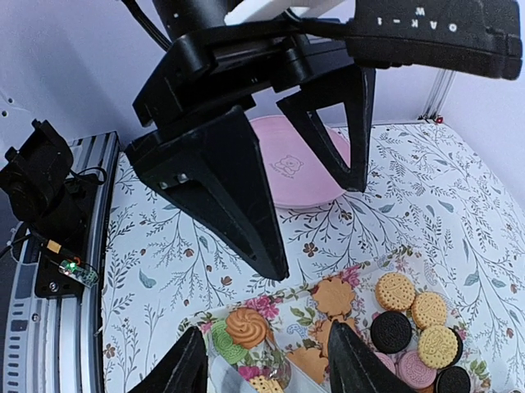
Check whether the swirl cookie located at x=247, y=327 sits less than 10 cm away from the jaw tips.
no
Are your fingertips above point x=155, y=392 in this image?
yes
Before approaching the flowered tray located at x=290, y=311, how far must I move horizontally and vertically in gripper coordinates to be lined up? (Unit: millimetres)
right 27 mm, then down 136 mm
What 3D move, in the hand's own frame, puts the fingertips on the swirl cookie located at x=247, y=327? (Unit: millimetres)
left 15 mm, then down 122 mm, then forward 98 mm
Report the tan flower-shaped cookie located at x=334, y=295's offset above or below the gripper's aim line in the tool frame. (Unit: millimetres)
down 120 mm
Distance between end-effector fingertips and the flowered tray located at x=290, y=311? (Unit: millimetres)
190 mm
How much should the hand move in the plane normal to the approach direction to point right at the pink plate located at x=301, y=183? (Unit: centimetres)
right 5.3 cm, then down 6.4 cm
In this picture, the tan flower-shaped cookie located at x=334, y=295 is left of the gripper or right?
right
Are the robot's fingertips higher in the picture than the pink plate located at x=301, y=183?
no
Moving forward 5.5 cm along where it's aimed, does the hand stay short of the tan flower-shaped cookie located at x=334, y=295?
yes
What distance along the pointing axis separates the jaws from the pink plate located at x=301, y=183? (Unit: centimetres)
29.6 cm
